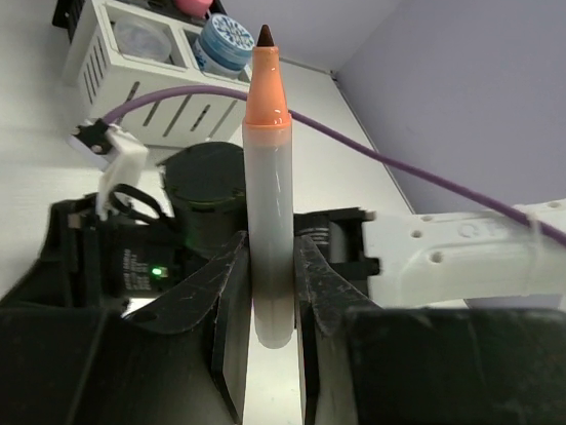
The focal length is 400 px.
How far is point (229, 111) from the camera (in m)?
0.497
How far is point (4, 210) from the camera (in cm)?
36.5
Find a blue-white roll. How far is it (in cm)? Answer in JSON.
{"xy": [224, 38], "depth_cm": 44.6}
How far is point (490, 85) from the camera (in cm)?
79.0
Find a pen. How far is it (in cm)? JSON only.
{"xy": [268, 122], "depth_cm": 10.7}
